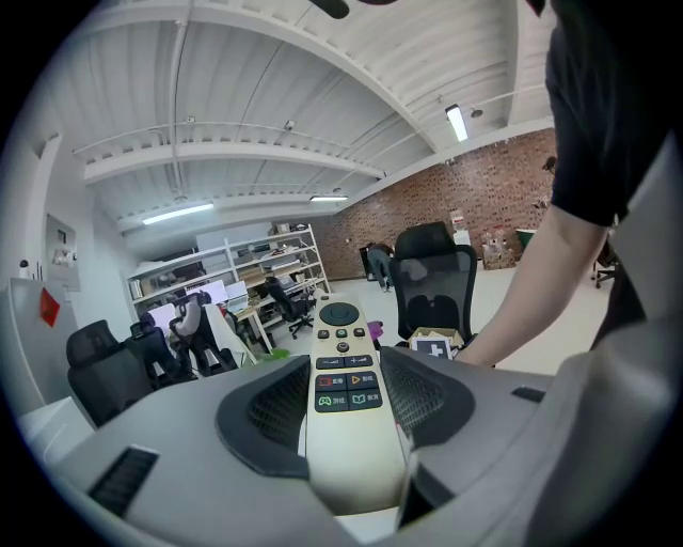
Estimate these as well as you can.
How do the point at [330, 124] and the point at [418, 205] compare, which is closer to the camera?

The point at [330, 124].

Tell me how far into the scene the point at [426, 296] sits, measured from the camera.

0.88 metres.

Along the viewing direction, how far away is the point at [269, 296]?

3.25 metres.

